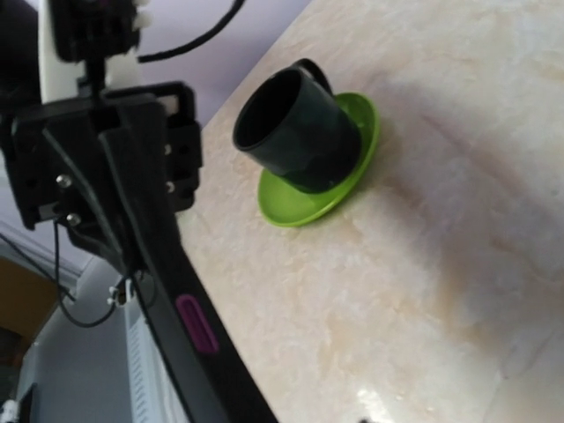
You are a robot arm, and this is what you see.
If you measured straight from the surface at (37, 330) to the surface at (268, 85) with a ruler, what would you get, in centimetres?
Roughly 81.6 cm.
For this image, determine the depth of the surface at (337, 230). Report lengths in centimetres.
It's about 37.4 cm away.
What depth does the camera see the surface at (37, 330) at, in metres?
I'd say 0.906 m.
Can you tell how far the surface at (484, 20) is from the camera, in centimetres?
36.6 cm from the camera.
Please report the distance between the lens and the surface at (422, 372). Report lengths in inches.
Approximately 10.0 in.
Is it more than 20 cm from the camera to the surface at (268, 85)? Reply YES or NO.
YES
